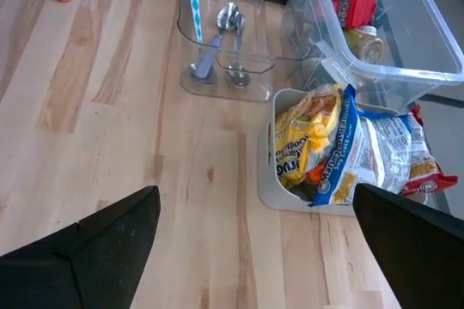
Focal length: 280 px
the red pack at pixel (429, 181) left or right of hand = right
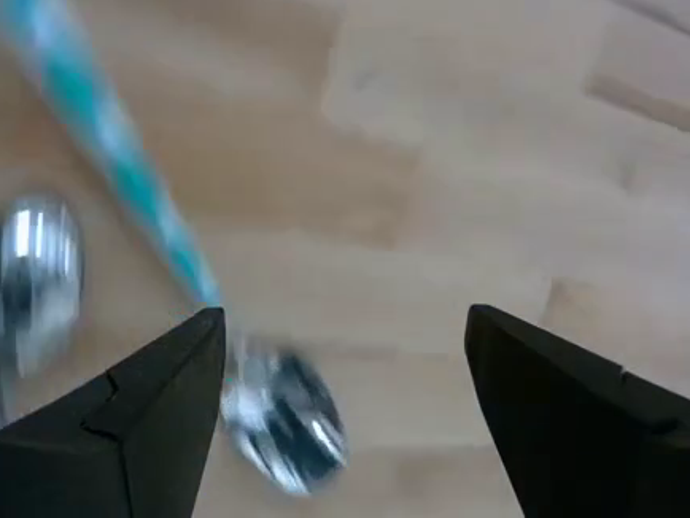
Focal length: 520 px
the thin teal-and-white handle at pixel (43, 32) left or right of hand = left
